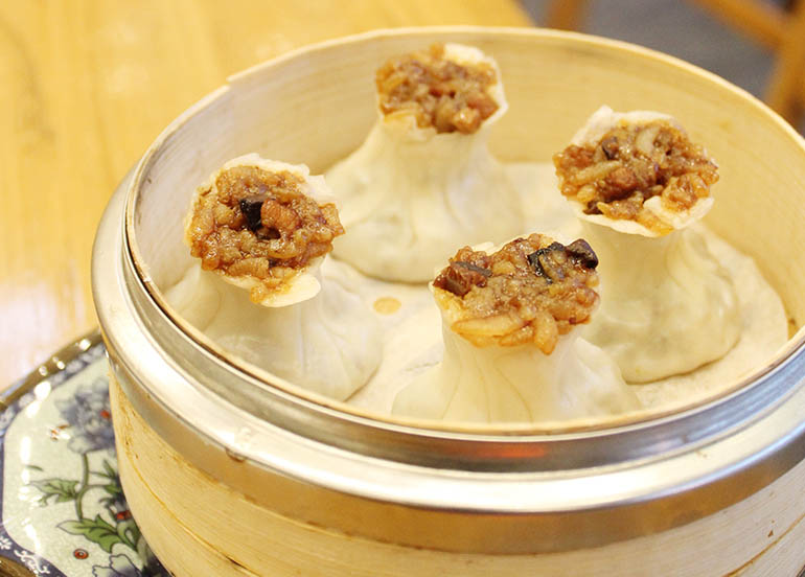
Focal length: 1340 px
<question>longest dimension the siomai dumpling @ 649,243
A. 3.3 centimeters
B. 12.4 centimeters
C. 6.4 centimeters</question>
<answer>C. 6.4 centimeters</answer>
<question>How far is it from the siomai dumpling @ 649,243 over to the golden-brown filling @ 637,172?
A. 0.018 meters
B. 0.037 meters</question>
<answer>A. 0.018 meters</answer>
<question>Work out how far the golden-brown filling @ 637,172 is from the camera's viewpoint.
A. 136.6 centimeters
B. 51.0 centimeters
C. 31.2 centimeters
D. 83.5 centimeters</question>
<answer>C. 31.2 centimeters</answer>
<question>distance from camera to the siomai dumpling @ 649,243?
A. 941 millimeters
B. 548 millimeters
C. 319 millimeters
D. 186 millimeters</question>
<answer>C. 319 millimeters</answer>
